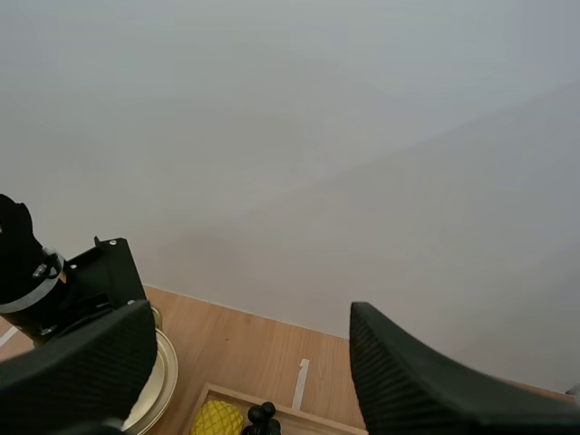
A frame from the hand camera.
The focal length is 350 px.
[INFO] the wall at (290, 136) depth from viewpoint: 39.7 centimetres
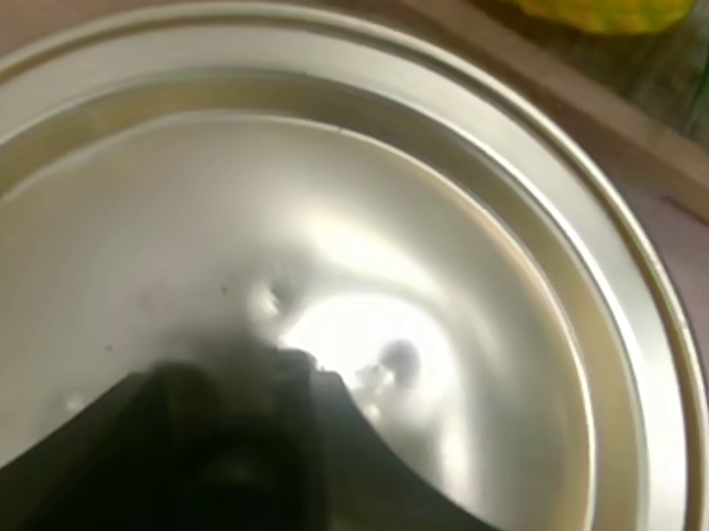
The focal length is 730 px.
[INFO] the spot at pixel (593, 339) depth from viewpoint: 13.9 centimetres
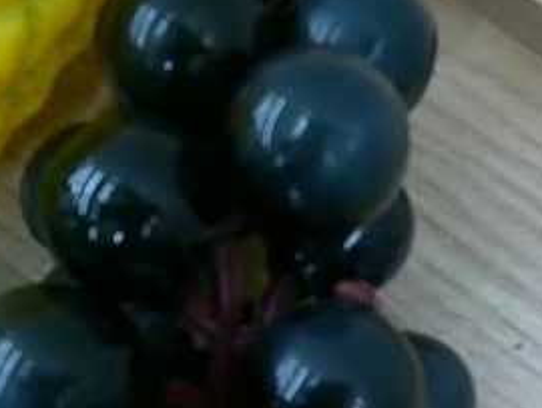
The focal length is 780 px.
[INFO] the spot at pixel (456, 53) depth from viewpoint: 13.3 centimetres
